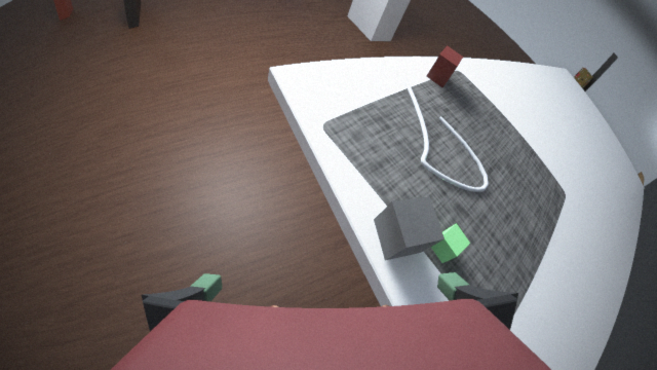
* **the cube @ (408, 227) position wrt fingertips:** 7.3 centimetres right; 0.1 centimetres up; 12.7 centimetres forward.
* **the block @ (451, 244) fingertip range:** 20.1 centimetres.
